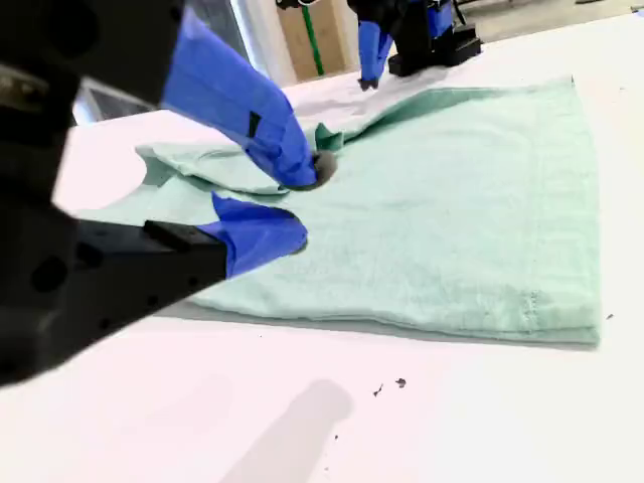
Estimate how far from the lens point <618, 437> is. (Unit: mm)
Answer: 151 mm from the camera.
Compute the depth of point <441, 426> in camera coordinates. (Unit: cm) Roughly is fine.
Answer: Point <441, 426> sits about 17 cm away.
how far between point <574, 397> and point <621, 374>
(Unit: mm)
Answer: Estimated: 24 mm.
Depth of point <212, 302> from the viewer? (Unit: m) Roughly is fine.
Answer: About 0.26 m from the camera.
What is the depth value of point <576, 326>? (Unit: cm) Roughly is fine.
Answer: That's 19 cm.
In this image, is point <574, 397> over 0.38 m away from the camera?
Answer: no
